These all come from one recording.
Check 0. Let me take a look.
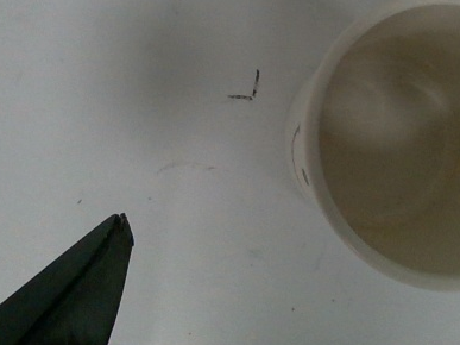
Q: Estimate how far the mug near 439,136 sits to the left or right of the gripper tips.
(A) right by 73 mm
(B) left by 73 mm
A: (A)
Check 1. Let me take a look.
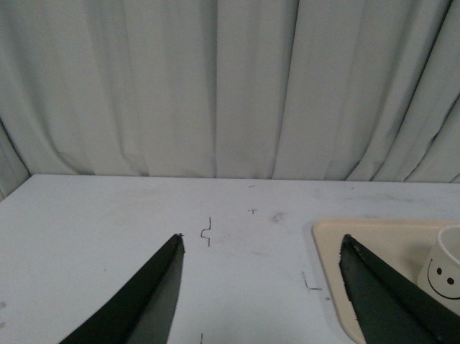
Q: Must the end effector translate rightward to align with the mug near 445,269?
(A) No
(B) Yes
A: (B)
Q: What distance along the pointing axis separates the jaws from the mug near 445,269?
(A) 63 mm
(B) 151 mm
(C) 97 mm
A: (B)
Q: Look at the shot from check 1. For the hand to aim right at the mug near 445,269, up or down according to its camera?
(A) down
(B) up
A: (A)
